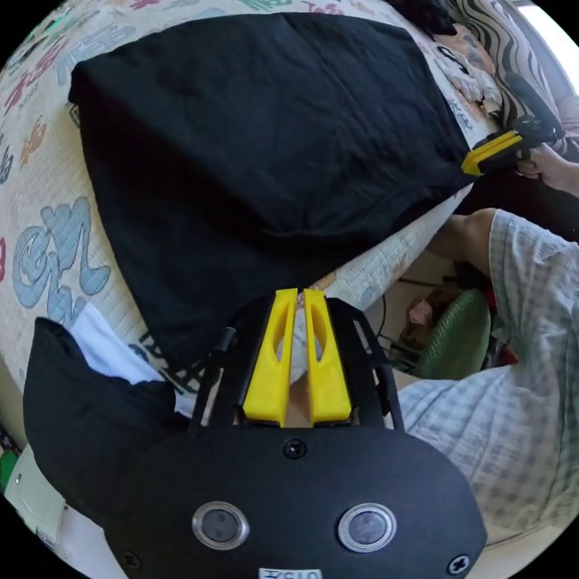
- From the camera, how far is pixel (271,143)? A rough figure will do. Spell it out.
- one hundred eighty-nine millimetres
- Which is the closer of the two, pixel (291,160) or pixel (435,312)?
- pixel (291,160)
- What's the depth of pixel (412,158) in this frame? A rough figure will do. Spell it out.
- two hundred fifty-one millimetres
- What's the range from the camera to pixel (419,127)? A rough figure will do. Spell it out.
- two hundred fifty millimetres
- From where this photo was taken, how far away is pixel (377,136)? A rough figure will do. Spell it out.
- two hundred twenty-three millimetres
- What is the depth value of pixel (400,158)? A rough figure will do. Spell it out.
- two hundred forty-four millimetres
